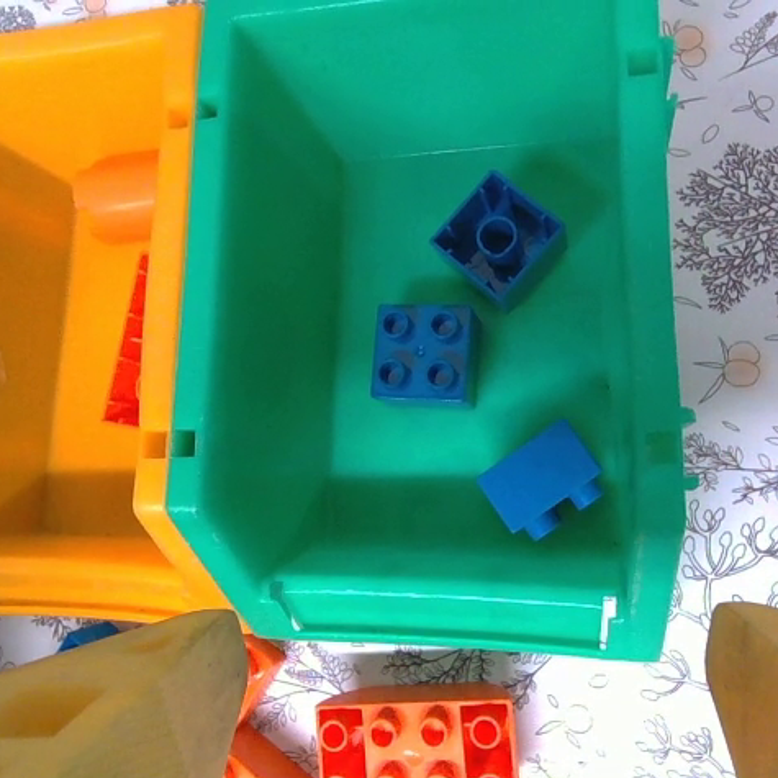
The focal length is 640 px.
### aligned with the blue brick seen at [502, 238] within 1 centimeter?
No.

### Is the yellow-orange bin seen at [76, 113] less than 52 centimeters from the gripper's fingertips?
Yes.

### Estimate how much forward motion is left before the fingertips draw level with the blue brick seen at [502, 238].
About 14.5 centimeters along the axis.

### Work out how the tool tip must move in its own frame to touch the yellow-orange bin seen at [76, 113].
The gripper should go 13.1 centimeters to the left, 6.7 centimeters up and 16.2 centimeters forward.

